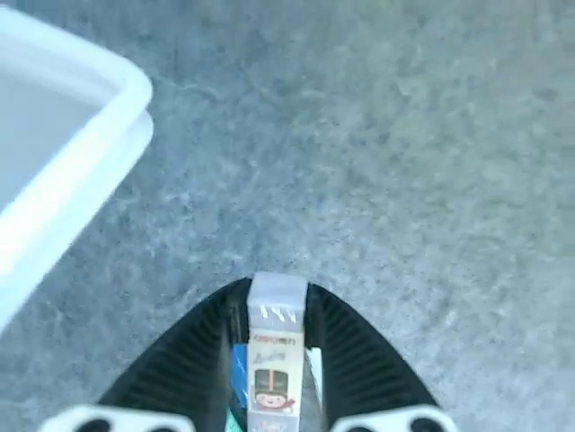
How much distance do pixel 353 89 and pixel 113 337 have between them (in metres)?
0.15

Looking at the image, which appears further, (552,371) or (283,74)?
(552,371)

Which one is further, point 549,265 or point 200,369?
point 549,265

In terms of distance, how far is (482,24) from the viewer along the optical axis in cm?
16.4

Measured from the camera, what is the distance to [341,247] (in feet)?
0.59

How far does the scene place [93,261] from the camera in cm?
17.8

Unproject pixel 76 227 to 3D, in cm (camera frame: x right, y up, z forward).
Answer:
(-9.5, -0.5, 17.5)

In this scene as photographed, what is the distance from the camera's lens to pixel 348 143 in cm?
17.2

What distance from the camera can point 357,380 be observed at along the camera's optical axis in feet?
0.29

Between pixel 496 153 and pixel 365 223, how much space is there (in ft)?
0.21

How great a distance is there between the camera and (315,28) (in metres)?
0.16

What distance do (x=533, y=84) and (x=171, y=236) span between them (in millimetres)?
167

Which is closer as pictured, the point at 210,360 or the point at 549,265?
the point at 210,360

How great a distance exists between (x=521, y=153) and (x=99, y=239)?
18.6 centimetres

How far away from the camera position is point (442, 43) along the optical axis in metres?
0.17

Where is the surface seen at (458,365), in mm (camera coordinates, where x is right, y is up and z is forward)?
(76, -71, 194)

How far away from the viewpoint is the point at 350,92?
0.17 meters

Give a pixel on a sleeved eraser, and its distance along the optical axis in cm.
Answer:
(274, 370), 12.3 cm
